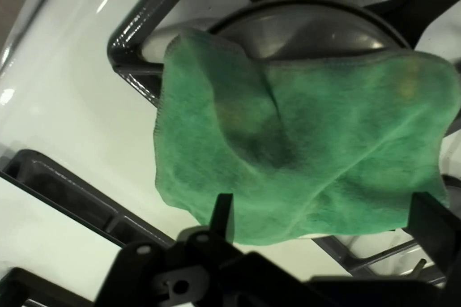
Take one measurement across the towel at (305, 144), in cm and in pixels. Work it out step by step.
True span ≈ 15.8 cm
Opposite edges: (154, 131), (438, 157)
Span in pixels = √((438 − 154)² + (157 − 131)²) = 285 px
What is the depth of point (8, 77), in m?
0.299
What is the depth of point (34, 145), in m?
0.346
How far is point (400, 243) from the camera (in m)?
0.402
